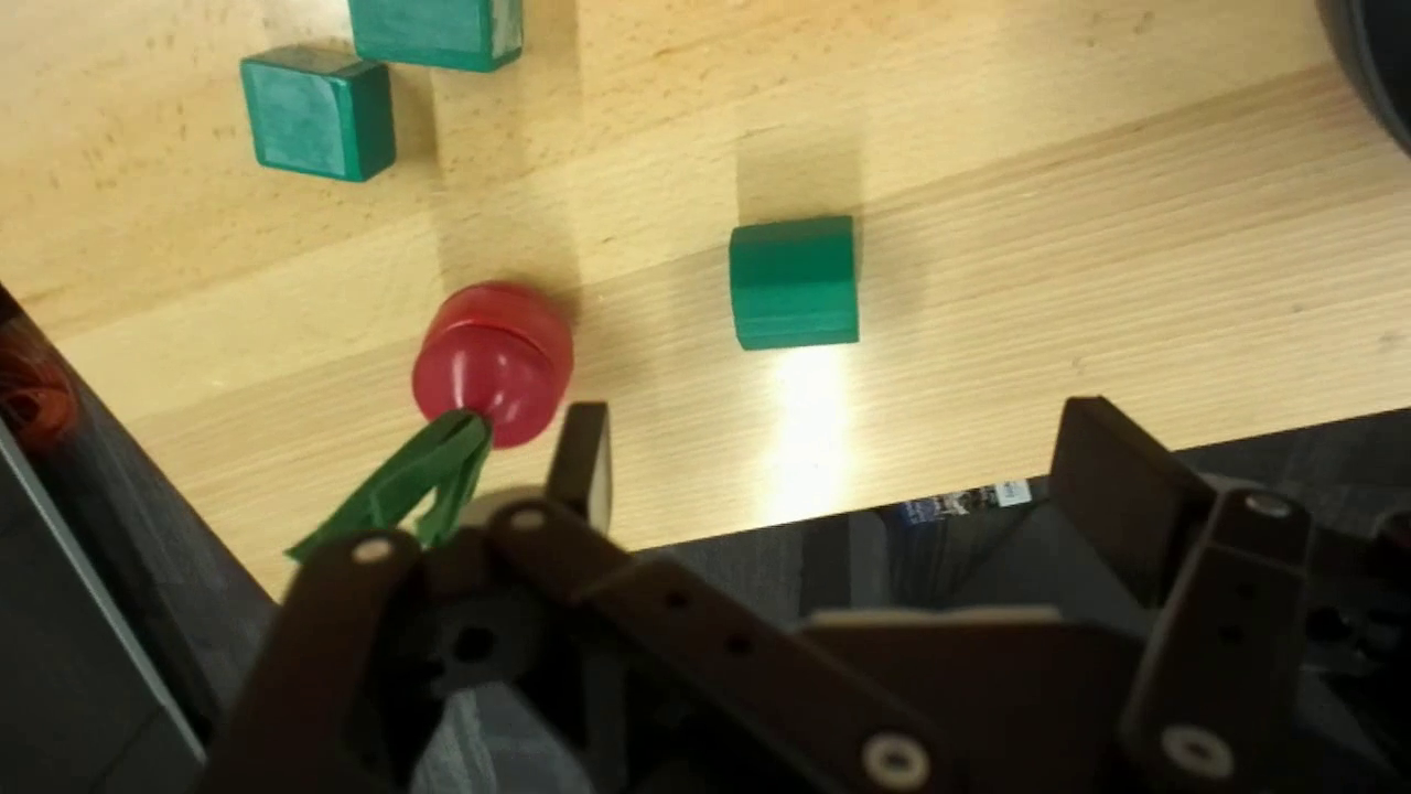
1. Width across the green hexagonal block located at column 795, row 283, please. Report lengths in centimeters. A rough figure will do.
4 cm
2. Estimate, in the real 3D scene, the distance from the green hexagonal block located at column 795, row 283 to the small dark-red fruit located at column 496, row 358. Report lengths in centimeters. A rough figure will do.
9 cm
